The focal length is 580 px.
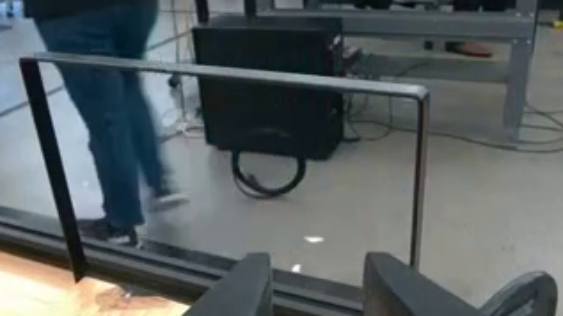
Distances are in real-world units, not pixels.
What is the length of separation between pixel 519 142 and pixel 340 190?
2.866ft

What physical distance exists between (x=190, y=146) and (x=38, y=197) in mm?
799

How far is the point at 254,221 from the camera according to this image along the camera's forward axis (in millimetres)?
2133

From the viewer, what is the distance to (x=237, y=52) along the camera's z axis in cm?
259.6

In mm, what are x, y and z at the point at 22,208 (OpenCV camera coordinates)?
(-974, 191, 2122)

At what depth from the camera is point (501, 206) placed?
2062 millimetres

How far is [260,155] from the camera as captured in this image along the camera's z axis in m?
2.637

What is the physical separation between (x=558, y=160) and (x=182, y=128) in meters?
1.778

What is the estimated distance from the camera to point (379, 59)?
10.999ft

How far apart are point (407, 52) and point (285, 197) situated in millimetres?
1521

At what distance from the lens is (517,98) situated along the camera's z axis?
265.2cm

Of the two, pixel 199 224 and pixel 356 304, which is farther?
pixel 199 224

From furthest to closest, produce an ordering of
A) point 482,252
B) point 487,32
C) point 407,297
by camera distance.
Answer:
point 487,32 > point 482,252 > point 407,297

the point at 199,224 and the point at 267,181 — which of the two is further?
the point at 267,181

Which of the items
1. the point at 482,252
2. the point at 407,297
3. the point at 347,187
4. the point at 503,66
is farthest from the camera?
the point at 503,66

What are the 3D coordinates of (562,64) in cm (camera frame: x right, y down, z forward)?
(170.8, -56.6, 351.9)

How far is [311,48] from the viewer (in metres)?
2.547

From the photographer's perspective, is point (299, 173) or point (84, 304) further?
point (299, 173)

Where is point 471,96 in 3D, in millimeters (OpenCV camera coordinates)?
(1018, -326, 3095)

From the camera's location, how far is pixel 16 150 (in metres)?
2.609

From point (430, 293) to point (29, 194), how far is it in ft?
7.772

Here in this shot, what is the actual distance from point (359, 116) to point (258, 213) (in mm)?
1070

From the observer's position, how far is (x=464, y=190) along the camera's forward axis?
7.154ft
